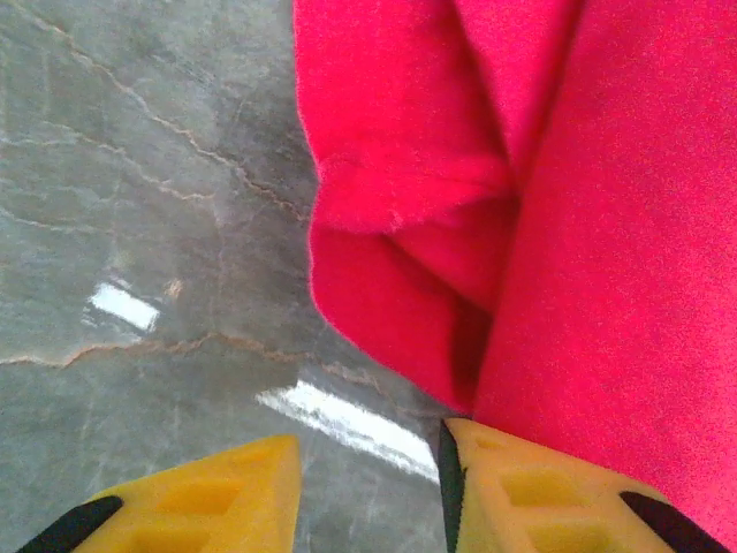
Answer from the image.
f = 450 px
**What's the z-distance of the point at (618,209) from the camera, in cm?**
roughly 7.4 centimetres

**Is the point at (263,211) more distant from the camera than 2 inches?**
yep

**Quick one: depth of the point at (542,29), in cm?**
roughly 7.9 centimetres

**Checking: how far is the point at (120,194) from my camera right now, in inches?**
roughly 3.6 inches

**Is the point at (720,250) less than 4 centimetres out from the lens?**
nope

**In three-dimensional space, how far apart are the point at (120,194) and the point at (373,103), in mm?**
roughly 55 millimetres

